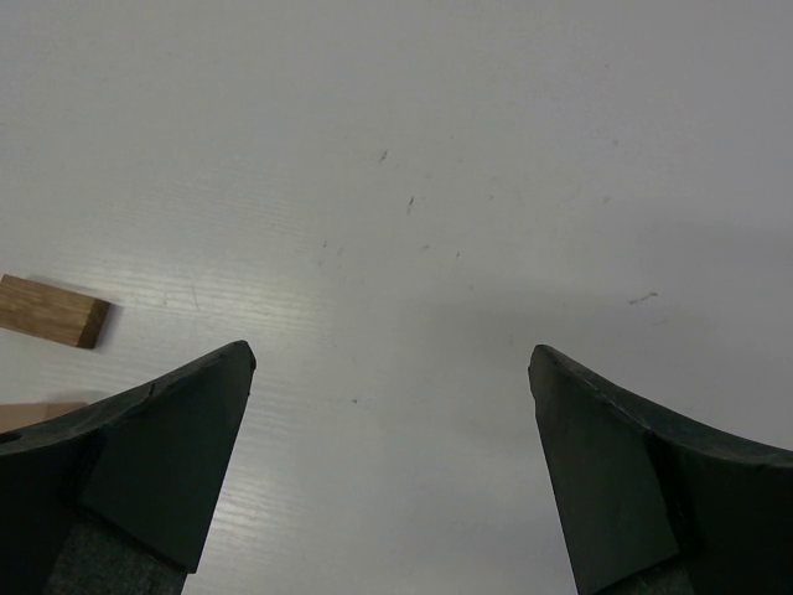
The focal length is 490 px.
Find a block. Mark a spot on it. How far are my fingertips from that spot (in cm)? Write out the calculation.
Where the fingertips would meet: at (388, 355), depth ≈ 14.9 cm
Block: at (42, 310), depth ≈ 27.6 cm
Forward = object depth - fingertip depth = 27.6 - 14.9 = 12.7 cm
Right of the fingertips ≈ -20.3 cm
Down from the fingertips ≈ -1.0 cm
Distance = √(forward² + right² + down²) = √(12.7² + (-20.3)² + (-1.0)²) = 24.0 cm
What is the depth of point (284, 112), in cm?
31.5
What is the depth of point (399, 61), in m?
0.32
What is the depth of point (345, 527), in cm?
26.5
